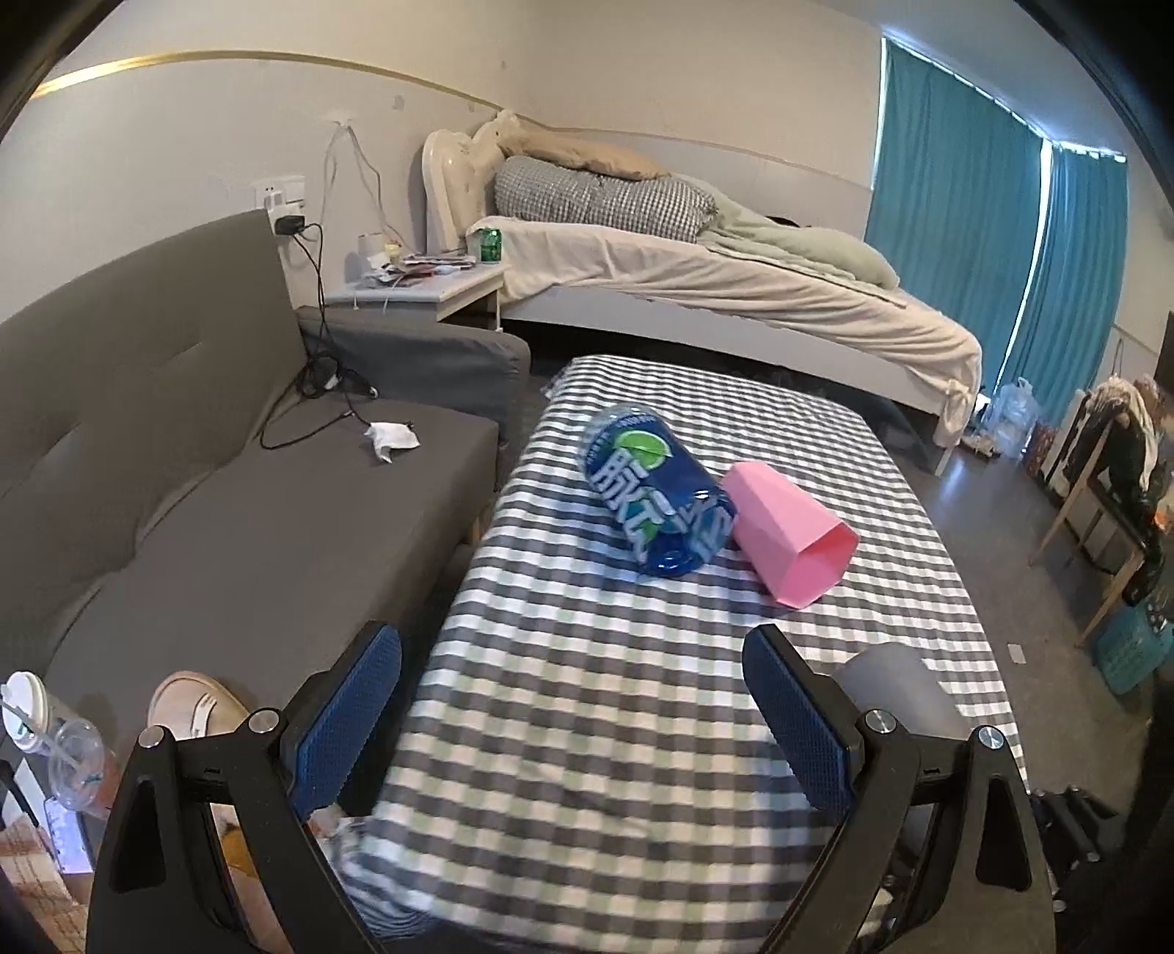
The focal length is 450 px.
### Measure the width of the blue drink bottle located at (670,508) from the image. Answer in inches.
2.4 inches

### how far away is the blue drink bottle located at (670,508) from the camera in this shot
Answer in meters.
0.240 meters

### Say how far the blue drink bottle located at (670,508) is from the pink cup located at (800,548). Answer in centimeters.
7.9 centimeters

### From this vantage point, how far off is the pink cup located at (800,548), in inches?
9.0 inches

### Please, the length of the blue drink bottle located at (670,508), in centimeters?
12.1 centimeters

